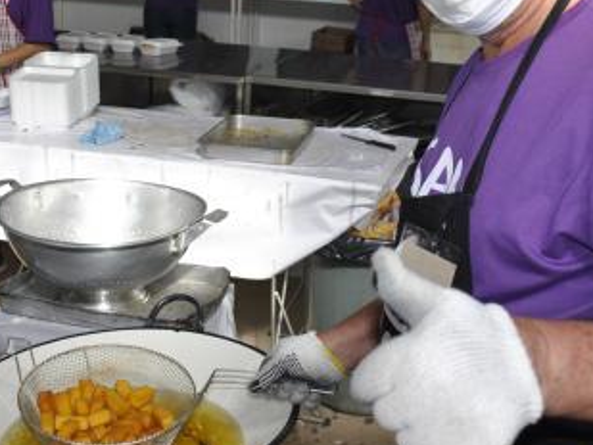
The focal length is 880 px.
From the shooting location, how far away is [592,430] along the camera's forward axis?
101 centimetres

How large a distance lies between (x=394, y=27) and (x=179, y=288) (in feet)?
13.6

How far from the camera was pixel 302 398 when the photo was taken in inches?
54.7

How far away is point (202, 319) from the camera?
1935 mm

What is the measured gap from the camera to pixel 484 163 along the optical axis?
3.29 ft

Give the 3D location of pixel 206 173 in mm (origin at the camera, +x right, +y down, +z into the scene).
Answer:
(-285, -157, 2811)

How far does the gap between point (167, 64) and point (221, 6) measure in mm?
3510

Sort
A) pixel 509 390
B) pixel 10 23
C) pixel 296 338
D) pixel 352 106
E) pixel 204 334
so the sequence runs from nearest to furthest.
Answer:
1. pixel 509 390
2. pixel 296 338
3. pixel 204 334
4. pixel 10 23
5. pixel 352 106

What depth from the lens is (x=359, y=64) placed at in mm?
5141

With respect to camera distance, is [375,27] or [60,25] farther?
[60,25]

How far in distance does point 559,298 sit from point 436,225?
0.58ft

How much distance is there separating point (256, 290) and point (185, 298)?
2.31 metres

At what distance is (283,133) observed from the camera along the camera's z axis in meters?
3.08

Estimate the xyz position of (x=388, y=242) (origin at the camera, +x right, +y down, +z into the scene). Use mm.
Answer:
(306, 66, 2892)

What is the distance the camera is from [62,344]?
1.61m

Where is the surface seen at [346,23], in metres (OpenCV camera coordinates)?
(0.45, -1.80, 7.88)

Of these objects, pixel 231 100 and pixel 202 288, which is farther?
pixel 231 100

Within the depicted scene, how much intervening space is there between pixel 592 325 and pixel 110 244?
1232 millimetres

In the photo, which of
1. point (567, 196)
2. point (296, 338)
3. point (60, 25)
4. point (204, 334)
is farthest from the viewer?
point (60, 25)

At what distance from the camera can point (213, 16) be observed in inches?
330

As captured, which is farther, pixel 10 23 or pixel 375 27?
pixel 375 27

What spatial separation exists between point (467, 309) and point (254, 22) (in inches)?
303

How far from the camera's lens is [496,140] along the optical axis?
3.29ft
